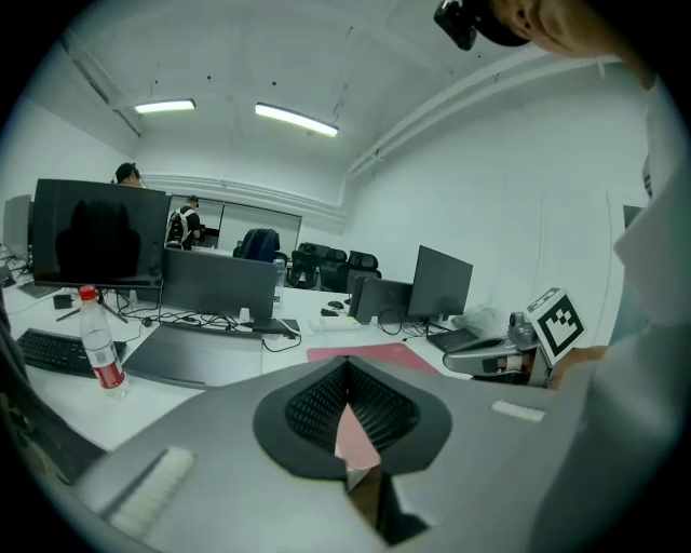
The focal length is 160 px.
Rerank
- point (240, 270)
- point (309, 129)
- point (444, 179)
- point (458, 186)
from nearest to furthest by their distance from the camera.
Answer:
point (240, 270) → point (458, 186) → point (444, 179) → point (309, 129)

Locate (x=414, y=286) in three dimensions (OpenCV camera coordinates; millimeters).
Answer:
(334, 51, 745)

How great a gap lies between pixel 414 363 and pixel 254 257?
1.40 m

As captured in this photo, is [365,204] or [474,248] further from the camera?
[365,204]

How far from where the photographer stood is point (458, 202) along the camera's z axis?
1.32 m

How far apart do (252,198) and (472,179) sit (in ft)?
11.93

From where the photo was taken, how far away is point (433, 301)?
0.83m

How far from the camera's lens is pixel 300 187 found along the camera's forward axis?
304.0cm

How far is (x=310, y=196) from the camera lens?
3.15 meters

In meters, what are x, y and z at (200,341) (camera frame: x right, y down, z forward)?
(-0.423, 0.193, 0.366)

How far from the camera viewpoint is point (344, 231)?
370.7 cm

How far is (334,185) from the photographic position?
3261mm

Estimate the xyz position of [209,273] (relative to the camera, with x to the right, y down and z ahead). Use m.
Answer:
(-0.514, -0.009, 0.520)

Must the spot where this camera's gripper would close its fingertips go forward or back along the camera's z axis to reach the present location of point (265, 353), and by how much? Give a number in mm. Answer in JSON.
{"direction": "forward", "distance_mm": 338}

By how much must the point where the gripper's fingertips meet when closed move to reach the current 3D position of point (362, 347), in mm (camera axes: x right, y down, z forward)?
(63, 229, 504)

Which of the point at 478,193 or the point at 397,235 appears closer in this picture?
the point at 478,193

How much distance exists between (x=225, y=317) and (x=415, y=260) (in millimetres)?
1812

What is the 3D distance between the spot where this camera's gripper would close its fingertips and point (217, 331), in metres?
0.54

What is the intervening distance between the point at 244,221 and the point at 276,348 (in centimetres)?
357.1

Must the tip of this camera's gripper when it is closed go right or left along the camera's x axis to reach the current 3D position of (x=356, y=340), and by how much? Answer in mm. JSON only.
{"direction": "right", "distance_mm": 44}

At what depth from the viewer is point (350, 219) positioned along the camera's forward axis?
353.9 cm

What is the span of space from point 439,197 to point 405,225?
565 mm

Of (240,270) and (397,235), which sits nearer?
(240,270)

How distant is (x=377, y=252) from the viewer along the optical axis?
2.48 meters

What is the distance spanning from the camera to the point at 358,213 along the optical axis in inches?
126.70

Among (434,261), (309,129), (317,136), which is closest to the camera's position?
(434,261)

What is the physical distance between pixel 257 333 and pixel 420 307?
748 millimetres
